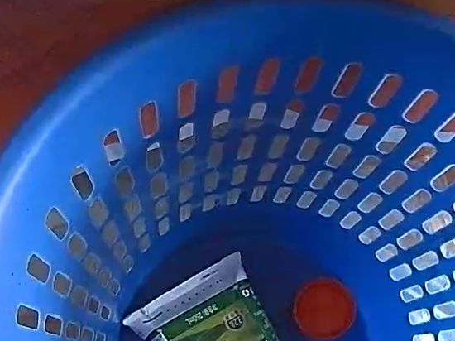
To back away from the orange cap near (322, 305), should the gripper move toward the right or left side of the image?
left

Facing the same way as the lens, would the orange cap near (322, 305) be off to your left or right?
right

